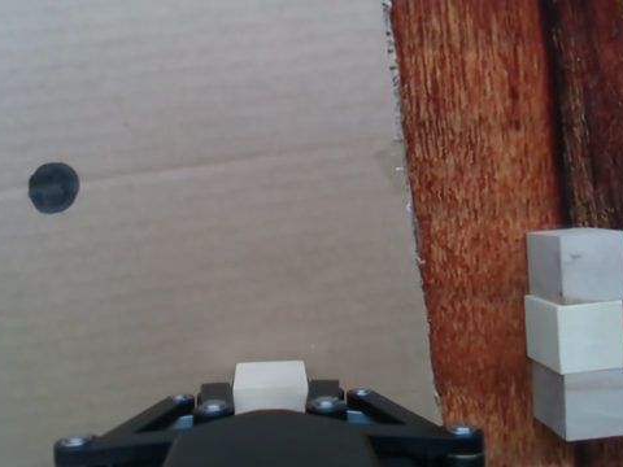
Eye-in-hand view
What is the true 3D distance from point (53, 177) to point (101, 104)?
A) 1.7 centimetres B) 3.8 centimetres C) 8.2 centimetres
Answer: B) 3.8 centimetres
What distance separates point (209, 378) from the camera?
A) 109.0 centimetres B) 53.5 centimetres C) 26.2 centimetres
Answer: C) 26.2 centimetres
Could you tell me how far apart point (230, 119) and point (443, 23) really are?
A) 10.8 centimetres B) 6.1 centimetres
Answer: A) 10.8 centimetres
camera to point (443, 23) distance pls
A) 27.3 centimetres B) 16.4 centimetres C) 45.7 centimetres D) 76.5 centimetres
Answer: A) 27.3 centimetres
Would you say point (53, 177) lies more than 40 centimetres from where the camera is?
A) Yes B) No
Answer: B) No
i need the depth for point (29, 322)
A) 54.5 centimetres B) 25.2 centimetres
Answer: B) 25.2 centimetres
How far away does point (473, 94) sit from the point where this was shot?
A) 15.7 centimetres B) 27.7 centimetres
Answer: B) 27.7 centimetres
